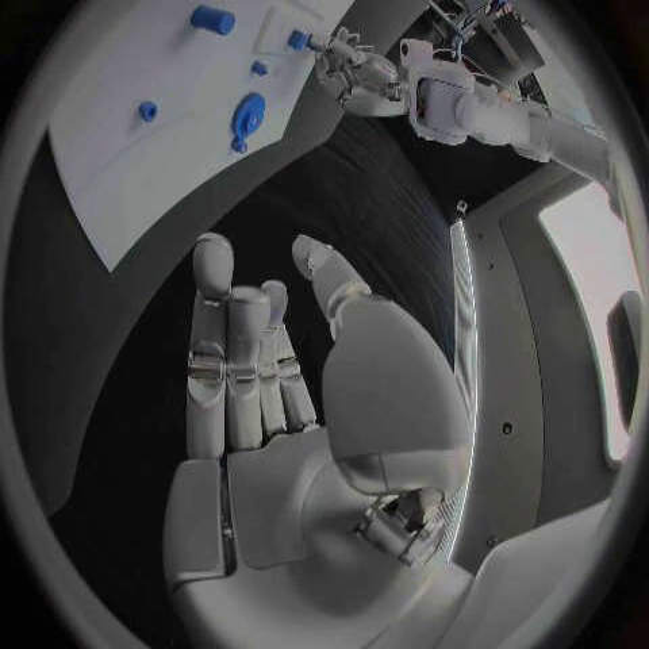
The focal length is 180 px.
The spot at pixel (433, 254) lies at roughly 1.73 m from the camera.
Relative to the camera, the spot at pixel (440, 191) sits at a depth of 2.23 m.
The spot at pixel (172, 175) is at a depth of 0.15 m.
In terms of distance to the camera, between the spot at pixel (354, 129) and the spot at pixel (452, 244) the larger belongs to the spot at pixel (452, 244).
